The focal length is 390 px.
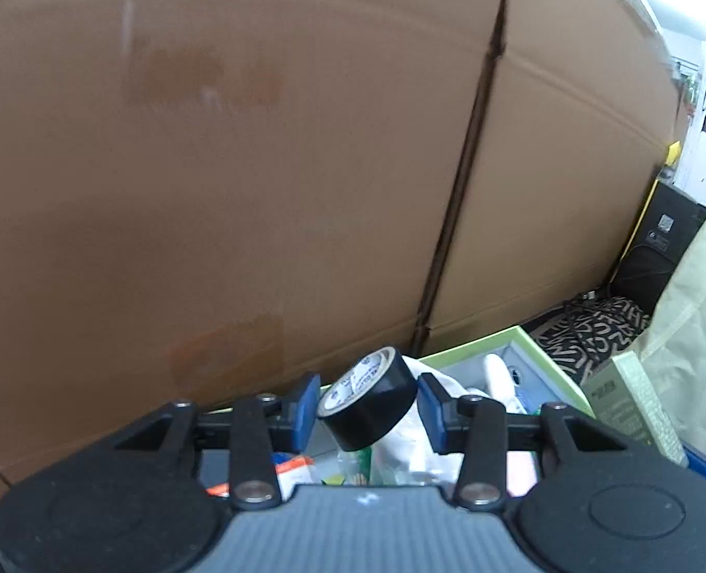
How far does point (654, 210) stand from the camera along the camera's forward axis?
539 millimetres

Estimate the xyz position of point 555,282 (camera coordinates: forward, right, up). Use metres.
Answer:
(0.468, 0.273, 0.005)

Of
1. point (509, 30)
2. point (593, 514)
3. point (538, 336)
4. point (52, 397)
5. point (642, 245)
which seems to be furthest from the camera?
point (642, 245)

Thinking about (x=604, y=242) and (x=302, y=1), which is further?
(x=604, y=242)

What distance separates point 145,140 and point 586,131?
0.397 meters

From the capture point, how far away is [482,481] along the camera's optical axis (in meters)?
0.062

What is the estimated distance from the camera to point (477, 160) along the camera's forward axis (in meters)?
0.253

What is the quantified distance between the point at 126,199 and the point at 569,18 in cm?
34.8

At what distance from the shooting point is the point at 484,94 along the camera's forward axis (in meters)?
0.224

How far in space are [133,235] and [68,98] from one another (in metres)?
0.067

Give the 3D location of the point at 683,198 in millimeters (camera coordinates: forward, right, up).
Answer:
(479, 583, 158)

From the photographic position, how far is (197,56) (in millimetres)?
124

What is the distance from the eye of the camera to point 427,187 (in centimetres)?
24.1

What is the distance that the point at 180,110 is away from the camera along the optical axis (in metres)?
0.132

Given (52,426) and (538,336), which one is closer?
(52,426)

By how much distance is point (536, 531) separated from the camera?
0.046 m

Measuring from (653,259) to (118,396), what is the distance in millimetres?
786

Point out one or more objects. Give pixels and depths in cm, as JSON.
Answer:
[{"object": "black tape roll", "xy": [368, 399], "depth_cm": 12.7}]
